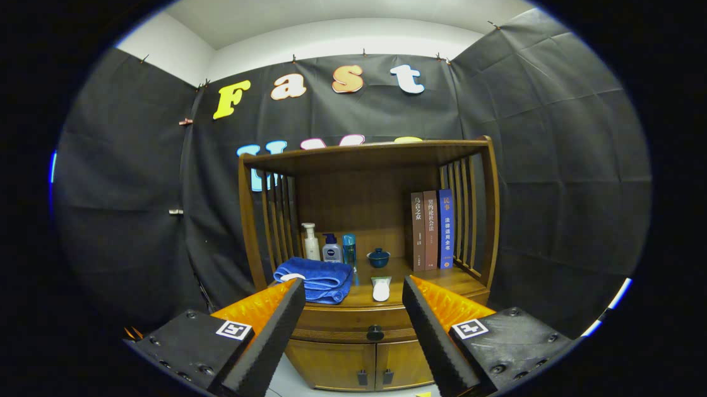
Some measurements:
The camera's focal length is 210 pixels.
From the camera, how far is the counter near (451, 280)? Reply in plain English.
Seen from the camera, the counter near (451, 280) lies at a depth of 0.454 m.
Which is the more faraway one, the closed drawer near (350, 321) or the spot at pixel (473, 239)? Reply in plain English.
Comparing the closed drawer near (350, 321) with the spot at pixel (473, 239), the object at greater depth is the spot at pixel (473, 239).
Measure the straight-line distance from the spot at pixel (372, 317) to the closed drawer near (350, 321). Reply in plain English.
The spot at pixel (372, 317) and the closed drawer near (350, 321) sit about 0.053 m from each other.
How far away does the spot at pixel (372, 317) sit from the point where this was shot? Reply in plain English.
Measured from the camera, the spot at pixel (372, 317) is 0.382 m away.
